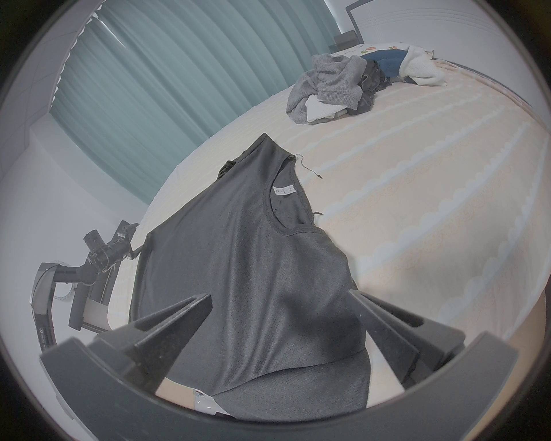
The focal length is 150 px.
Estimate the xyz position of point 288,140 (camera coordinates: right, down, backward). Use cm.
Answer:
(3.3, -18.9, -32.7)

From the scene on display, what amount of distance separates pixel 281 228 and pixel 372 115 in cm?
30.0

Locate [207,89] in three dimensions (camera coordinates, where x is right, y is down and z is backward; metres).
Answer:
(-0.627, -1.214, -1.027)

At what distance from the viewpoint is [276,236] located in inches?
7.27

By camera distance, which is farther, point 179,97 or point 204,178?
point 179,97

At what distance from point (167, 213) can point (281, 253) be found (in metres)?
0.58

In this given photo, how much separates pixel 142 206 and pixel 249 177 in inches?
104.96

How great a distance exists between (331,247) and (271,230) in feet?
0.27

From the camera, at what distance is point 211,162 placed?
0.57m

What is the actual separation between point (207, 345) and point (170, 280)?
178 millimetres

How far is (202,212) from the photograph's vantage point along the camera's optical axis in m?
0.33

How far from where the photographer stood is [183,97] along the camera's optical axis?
1032 mm

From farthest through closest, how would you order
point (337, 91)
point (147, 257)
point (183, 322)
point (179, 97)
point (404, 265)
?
point (179, 97) → point (147, 257) → point (337, 91) → point (404, 265) → point (183, 322)

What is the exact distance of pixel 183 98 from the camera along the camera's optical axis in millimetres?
1038

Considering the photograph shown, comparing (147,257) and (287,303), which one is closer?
(287,303)

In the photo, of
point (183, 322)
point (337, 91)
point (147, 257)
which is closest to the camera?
point (183, 322)

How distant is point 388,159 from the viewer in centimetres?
16.5

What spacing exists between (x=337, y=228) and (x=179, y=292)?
0.27m

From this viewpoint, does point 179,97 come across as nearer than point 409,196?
No

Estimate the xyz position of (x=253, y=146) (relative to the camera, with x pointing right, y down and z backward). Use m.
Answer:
(-0.052, -0.183, -0.345)

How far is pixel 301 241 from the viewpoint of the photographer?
0.16 m

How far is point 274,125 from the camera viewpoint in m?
0.45

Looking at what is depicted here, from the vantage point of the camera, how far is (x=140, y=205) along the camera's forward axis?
189.7 cm
